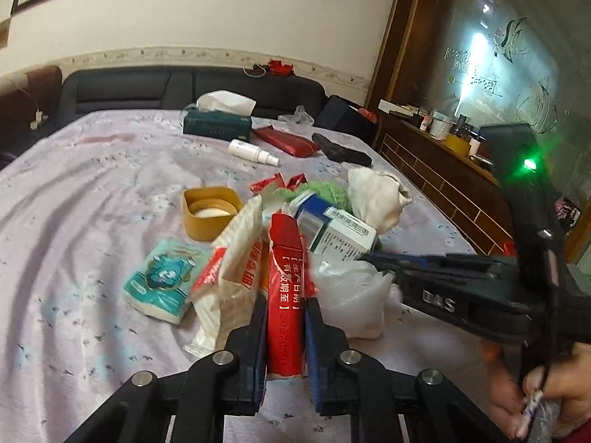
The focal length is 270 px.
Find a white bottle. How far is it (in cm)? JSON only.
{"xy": [241, 149], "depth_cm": 46.1}
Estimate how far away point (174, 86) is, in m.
1.288
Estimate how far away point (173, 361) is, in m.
0.160
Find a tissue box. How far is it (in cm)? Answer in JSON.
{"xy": [224, 126], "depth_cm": 50.3}
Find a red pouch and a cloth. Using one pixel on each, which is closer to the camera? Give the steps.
Red pouch: at (284, 313), depth: about 9.8 cm
Cloth: at (76, 219), depth: about 24.0 cm
Depths: 9.8 < 24.0
Closer: red pouch
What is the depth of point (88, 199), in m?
0.277
